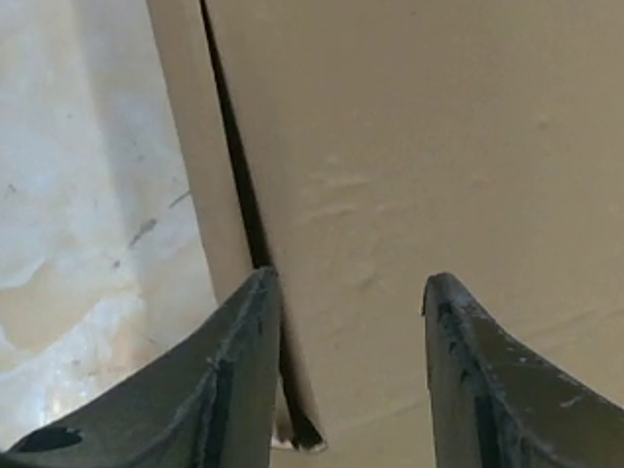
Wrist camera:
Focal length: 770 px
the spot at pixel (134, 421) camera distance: 8.1cm.
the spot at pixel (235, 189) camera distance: 23.3cm.
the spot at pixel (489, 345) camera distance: 10.6cm.
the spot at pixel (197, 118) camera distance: 25.1cm.
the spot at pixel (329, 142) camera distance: 23.6cm.
